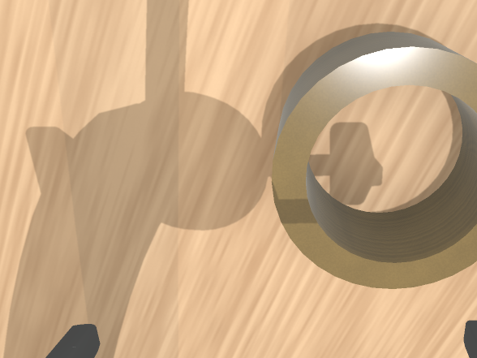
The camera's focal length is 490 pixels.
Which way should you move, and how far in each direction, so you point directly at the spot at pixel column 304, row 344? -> Move 0.5 cm to the right and 10.2 cm down.
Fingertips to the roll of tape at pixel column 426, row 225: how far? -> Close to 11.1 cm.
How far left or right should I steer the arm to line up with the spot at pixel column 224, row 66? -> About 3.1 cm to the left.
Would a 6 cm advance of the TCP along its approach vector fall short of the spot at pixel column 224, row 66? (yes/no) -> yes
